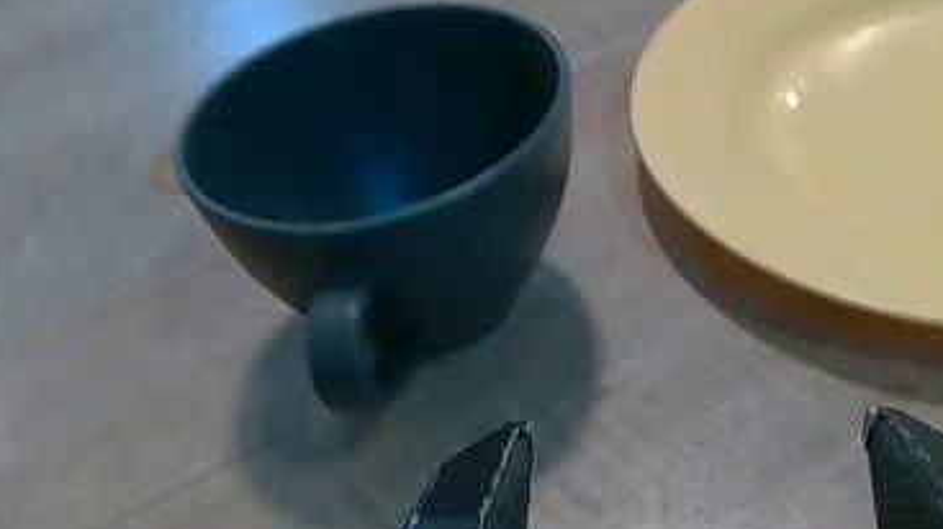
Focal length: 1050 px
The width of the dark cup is three inches.
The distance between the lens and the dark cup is eleven inches.
